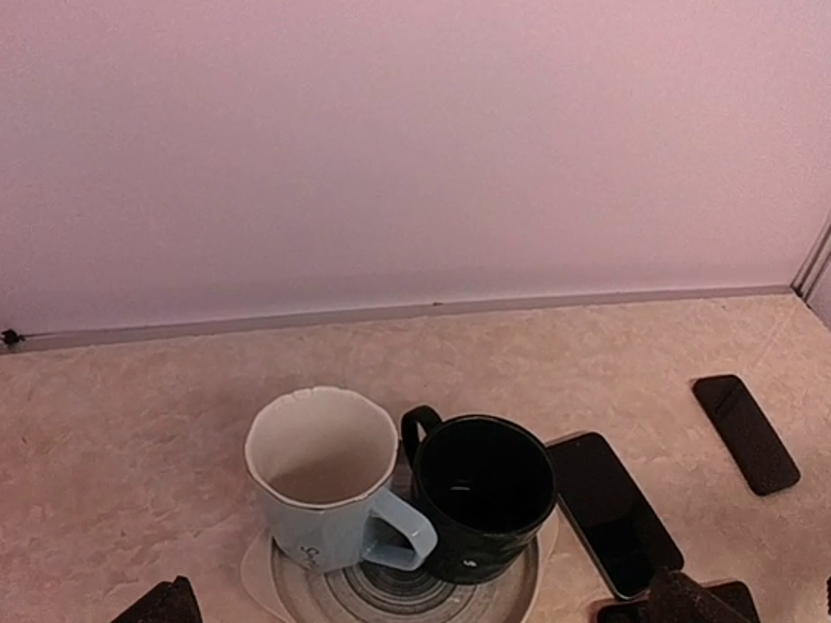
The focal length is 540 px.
Supposing the image were spun a quarter turn twice, would the black mug at pixel 481,469 lie to the right or left of the light blue mug at pixel 322,446?
(a) right
(b) left
b
If a scanner bar swept this photo starting at its right side, which would it pass over later, the light blue mug at pixel 322,446 or the black mug at pixel 481,469?
(a) the black mug
(b) the light blue mug
b
